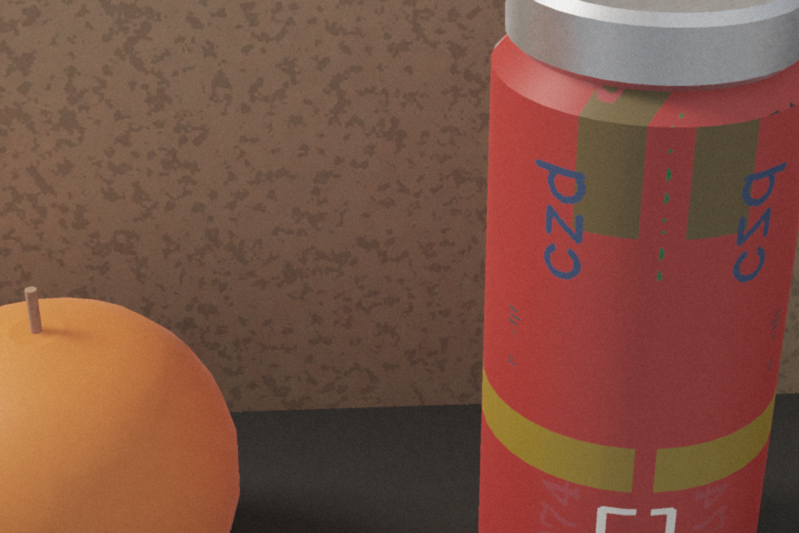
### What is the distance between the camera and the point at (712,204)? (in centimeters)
It's about 28.3 centimetres away.

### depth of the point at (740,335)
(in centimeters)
The camera is 30.1 centimetres from the point at (740,335).

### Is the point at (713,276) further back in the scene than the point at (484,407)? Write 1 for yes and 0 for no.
0

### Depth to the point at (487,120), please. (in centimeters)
I'd say 38.9 centimetres.

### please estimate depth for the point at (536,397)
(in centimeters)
31.4 centimetres or so.

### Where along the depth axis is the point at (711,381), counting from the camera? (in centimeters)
Roughly 30.3 centimetres from the viewpoint.

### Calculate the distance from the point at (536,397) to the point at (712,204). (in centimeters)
The distance is about 5.8 centimetres.

